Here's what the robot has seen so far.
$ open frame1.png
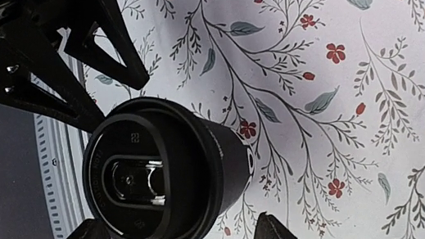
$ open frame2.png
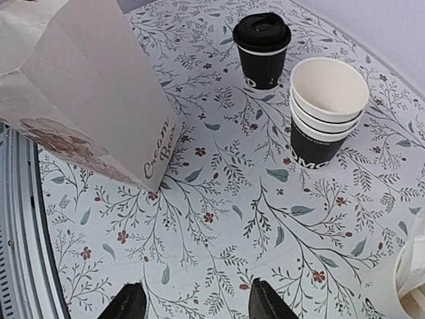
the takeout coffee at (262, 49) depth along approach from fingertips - 12.4 inches
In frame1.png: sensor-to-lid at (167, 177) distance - 4.6 inches
